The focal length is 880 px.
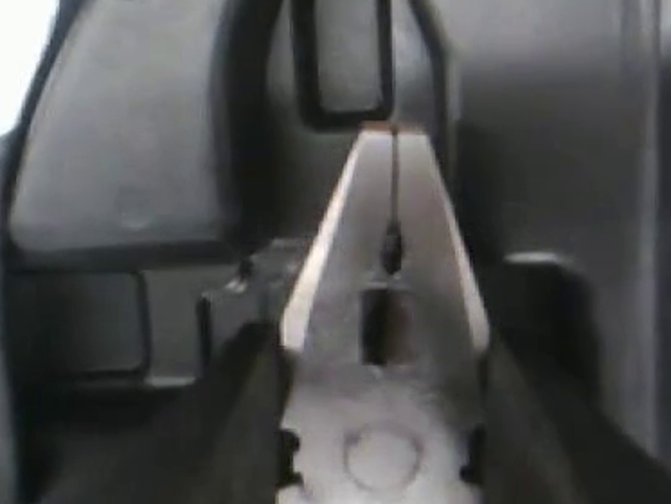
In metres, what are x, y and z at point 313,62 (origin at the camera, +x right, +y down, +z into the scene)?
(-0.003, -0.030, 0.136)

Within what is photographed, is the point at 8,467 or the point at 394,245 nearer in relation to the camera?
the point at 394,245

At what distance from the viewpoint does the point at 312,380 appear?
0.11 metres

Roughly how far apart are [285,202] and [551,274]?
43mm

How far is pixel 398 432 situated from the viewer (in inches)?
3.81

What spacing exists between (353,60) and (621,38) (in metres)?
0.04

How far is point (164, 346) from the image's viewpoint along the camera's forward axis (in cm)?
15.0

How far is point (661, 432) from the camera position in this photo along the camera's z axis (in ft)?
0.41

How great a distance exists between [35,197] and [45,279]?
21 mm

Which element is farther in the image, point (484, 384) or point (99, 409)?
point (99, 409)

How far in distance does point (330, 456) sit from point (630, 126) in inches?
2.43

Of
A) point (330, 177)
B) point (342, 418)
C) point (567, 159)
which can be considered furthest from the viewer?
point (330, 177)

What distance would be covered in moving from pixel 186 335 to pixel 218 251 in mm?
26

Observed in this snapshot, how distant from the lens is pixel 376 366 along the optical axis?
0.11 meters

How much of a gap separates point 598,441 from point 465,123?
0.05m

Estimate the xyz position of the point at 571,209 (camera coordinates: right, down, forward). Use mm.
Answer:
(32, -6, 119)

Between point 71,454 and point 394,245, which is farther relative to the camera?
point 71,454

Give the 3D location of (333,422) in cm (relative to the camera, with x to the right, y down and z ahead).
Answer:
(0.0, 1.7, 9.1)

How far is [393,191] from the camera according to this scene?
0.354 feet

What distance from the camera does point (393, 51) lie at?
13.4cm

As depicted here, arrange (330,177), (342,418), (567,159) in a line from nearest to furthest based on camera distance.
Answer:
(342,418) < (567,159) < (330,177)

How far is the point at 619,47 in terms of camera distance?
0.11 m

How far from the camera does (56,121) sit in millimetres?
125
